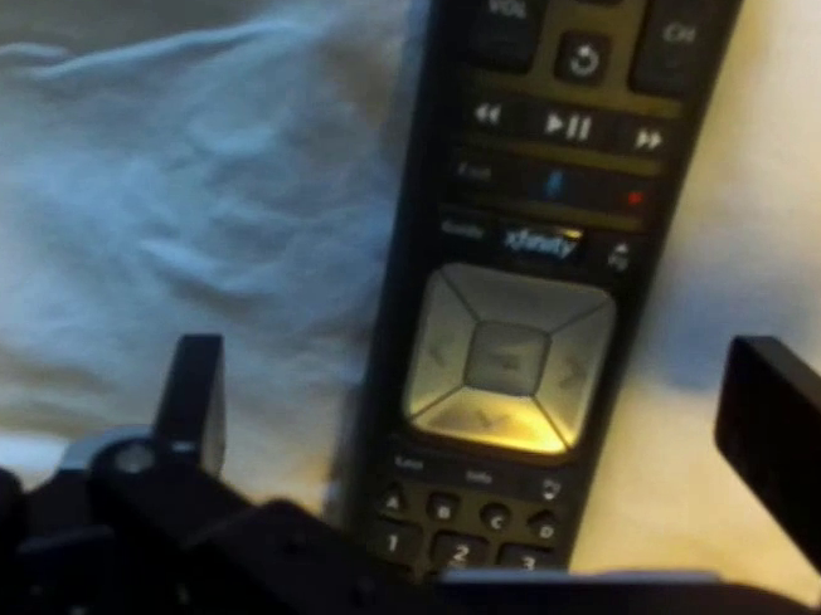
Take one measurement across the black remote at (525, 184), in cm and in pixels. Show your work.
True size ≈ 4.6 cm
Opposite edges: (406, 163), (673, 210)
Size in pixels = √((673 − 406)² + (210 − 163)²) = 271 px
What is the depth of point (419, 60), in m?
0.169
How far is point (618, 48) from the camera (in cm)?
14.8
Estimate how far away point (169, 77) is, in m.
0.173
